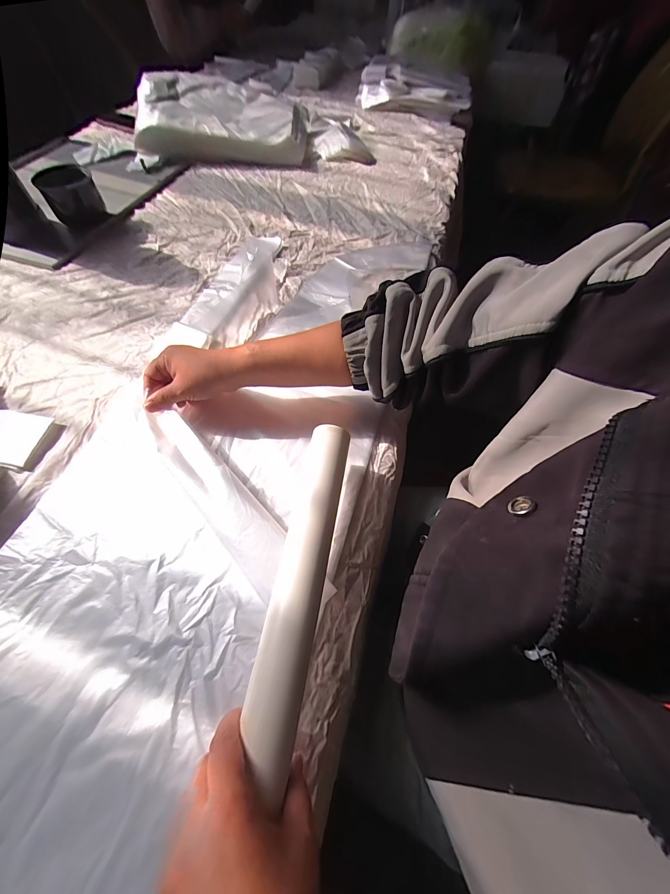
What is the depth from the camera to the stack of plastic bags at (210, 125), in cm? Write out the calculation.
Edge pixels: (135, 115), (306, 124)
Real size across the line of sight ≈ 40.9 cm
Size in pixels = √((306 - 135)² + (124 - 115)²) = 171 px
Focal length ≈ 330 px
Depth = focal length × real size / size in pixels = 330 × 40.9 / 171 = 78.9 cm
